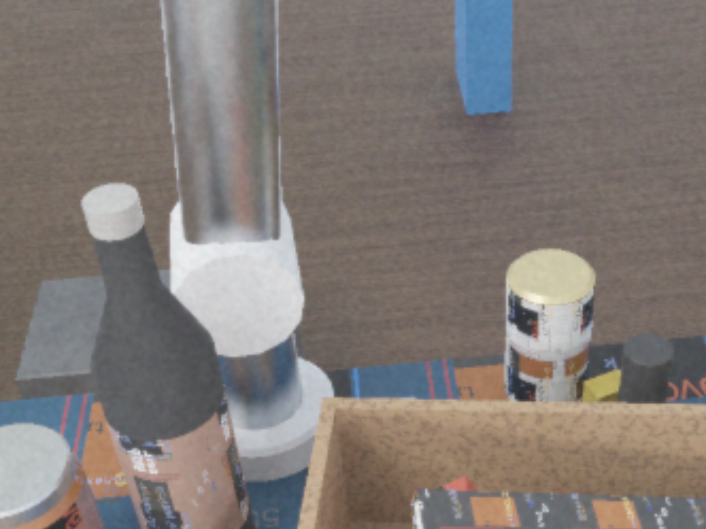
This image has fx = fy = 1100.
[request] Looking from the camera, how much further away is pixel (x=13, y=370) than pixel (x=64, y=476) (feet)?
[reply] roughly 5.4 ft
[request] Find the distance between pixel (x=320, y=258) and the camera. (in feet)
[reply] roughly 8.4 ft
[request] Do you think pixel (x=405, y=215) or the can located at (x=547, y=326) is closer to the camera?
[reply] the can located at (x=547, y=326)
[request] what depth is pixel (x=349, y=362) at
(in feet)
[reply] roughly 7.4 ft
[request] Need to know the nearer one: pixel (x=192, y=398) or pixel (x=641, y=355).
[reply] pixel (x=192, y=398)
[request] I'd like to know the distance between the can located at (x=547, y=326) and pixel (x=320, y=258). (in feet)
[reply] roughly 5.8 ft
